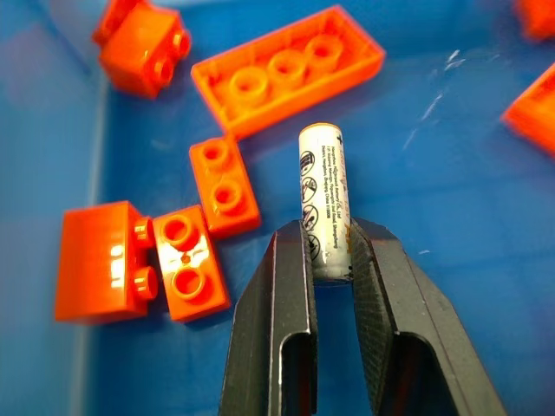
The orange brick at [231, 212] is at a depth of 4.3 inches.
The width across the orange brick at [231, 212] works out to 0.7 inches.
In this image, the depth of the orange cylinder block at [107, 281] is roughly 3.8 inches.
The estimated distance from the orange cylinder block at [107, 281] to the orange brick at [231, 212] is 1.6 inches.
